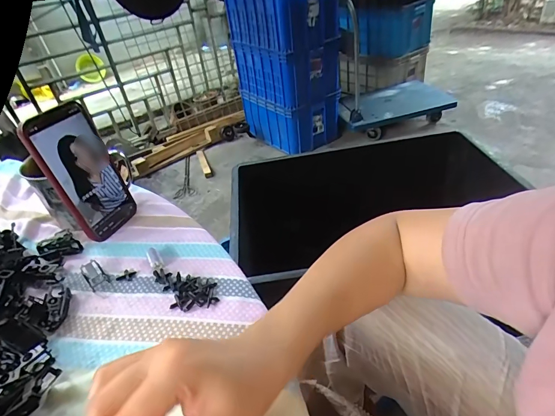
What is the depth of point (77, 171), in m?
0.408
